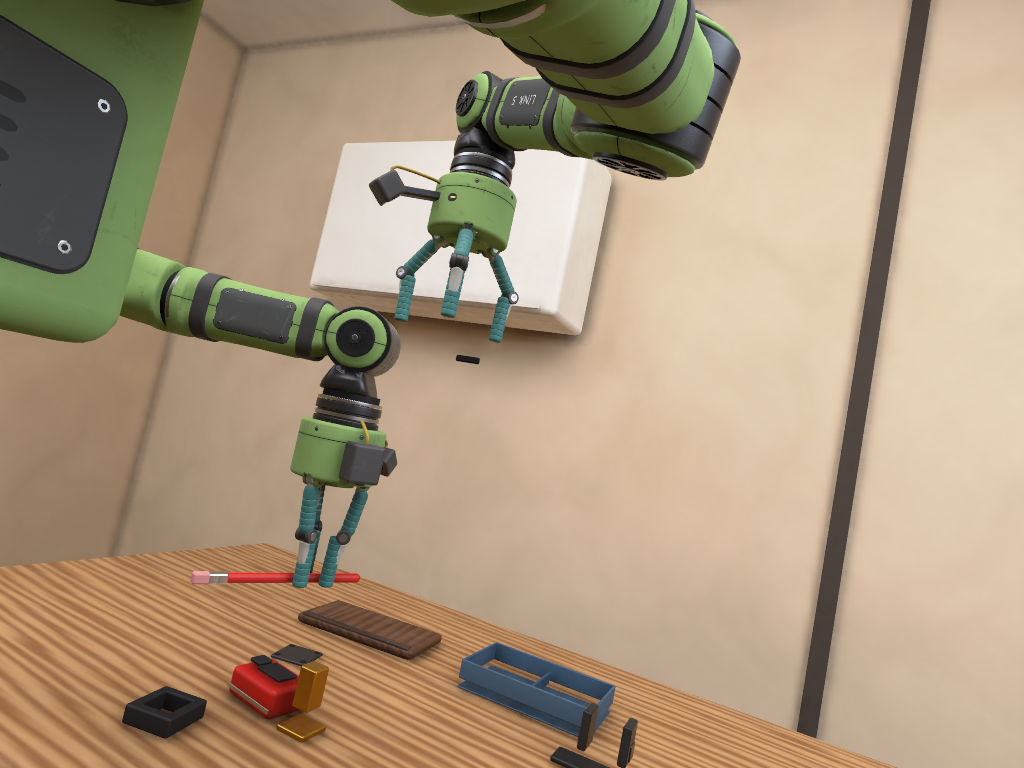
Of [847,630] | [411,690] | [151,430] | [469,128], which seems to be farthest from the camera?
[151,430]

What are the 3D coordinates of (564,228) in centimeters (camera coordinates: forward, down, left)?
(162.0, -41.1, -13.9)

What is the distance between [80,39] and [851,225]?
5.727 feet

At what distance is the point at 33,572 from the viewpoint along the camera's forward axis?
1.09m

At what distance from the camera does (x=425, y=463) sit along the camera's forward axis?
1959 millimetres

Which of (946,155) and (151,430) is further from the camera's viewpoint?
(151,430)

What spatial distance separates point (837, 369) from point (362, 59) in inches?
79.97

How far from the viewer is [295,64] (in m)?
2.52

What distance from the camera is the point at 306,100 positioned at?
245.7 centimetres

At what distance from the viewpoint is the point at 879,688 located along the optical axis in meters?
1.39

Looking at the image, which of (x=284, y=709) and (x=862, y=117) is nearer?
(x=284, y=709)

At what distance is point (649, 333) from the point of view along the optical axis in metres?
1.74

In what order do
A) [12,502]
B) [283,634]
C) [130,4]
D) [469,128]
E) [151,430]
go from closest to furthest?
[130,4] < [469,128] < [283,634] < [12,502] < [151,430]

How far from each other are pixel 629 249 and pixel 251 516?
63.32 inches

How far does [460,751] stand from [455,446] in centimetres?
117.8

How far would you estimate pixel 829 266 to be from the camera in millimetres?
1577

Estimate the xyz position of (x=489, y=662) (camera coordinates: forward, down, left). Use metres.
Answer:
(1.115, 0.507, 0.041)

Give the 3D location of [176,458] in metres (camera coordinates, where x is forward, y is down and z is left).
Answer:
(2.415, 0.294, 1.323)

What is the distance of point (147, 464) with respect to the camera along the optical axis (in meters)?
2.48

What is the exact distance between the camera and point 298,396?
2.22 meters

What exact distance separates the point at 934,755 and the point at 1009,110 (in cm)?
149.8

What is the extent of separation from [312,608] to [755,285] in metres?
1.33

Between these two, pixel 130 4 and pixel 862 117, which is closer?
pixel 130 4
